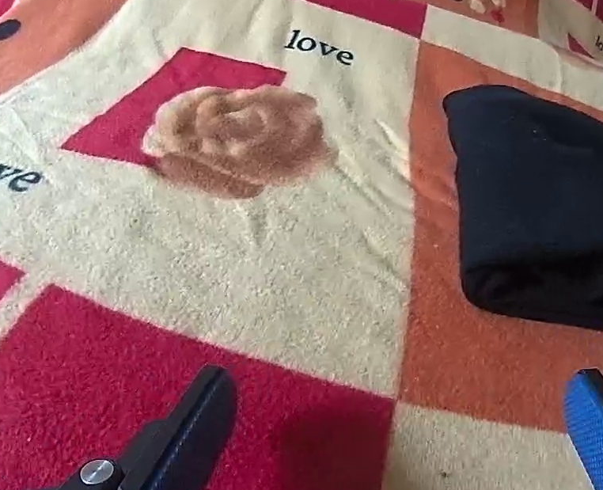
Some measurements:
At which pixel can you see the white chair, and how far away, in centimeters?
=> This photo doesn't show any white chair.
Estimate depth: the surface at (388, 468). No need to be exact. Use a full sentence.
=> Measured from the camera, the surface at (388, 468) is 13 centimeters away.
